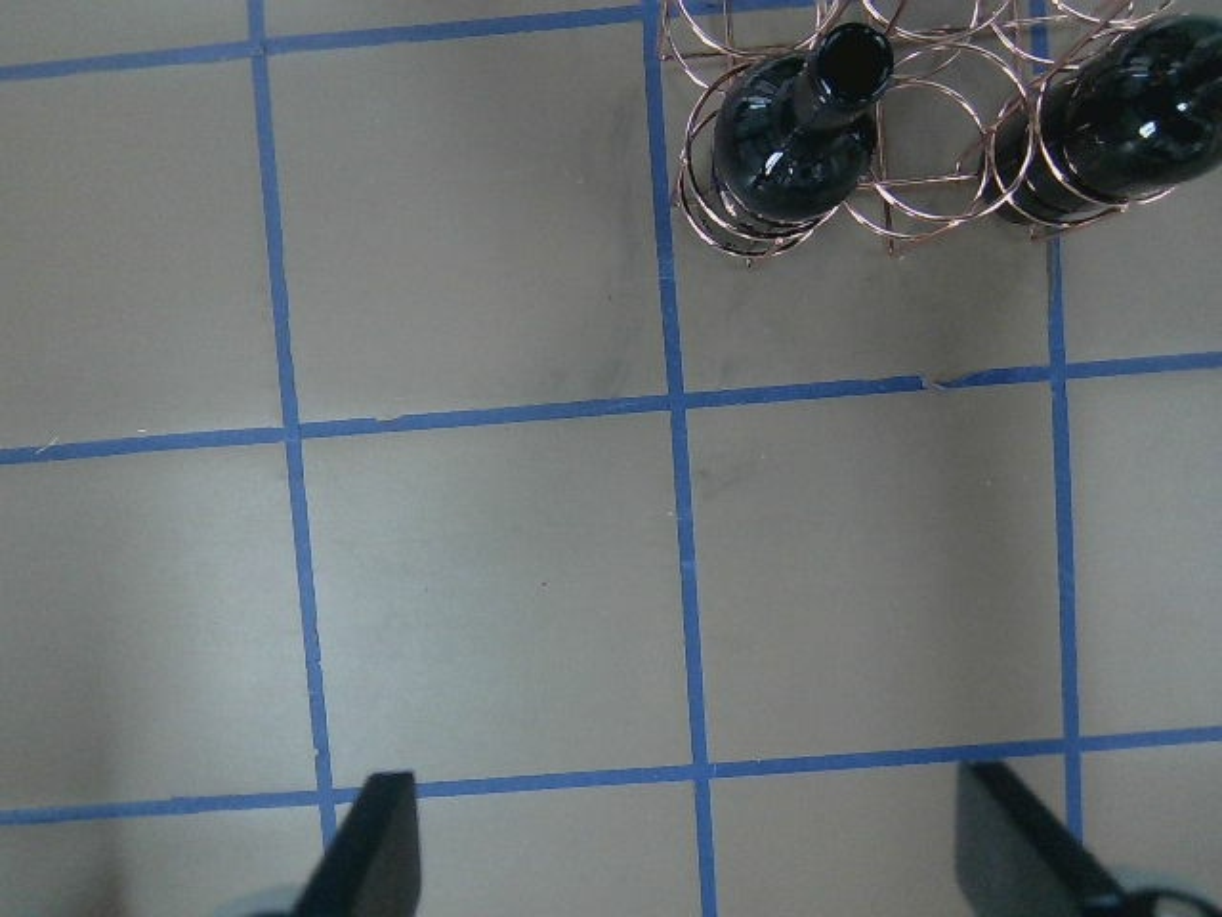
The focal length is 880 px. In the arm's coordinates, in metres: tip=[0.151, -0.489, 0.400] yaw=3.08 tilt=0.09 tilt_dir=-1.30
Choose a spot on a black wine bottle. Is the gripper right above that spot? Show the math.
Black wine bottle: at (795, 138)
Spot straight below the gripper: (654, 542)
Offset right in the image ≈ 0.057 m
Offset up in the image ≈ 0.186 m
Image right, in the arm's axes = (cos(yaw), sin(yaw)) = (cos(3.08), sin(3.08)) = (-0.998, 0.062)
Image up, in the arm's axes = (-sin(yaw), cos(yaw)) = (-0.062, -0.998)
Move = offset right × image right + offset up × image up = 0.057 × (-0.998, 0.062) + 0.186 × (-0.062, -0.998) = (-0.068, -0.182) m
New position = tip + move = (0.151, -0.489) + (-0.068, -0.182) = (0.083, -0.671) m
Length of the move = √((-0.068)² + (-0.182)²) = 0.194 m
Lined up (within 0.02 m)? 0.194 ≥ 0.02, so no
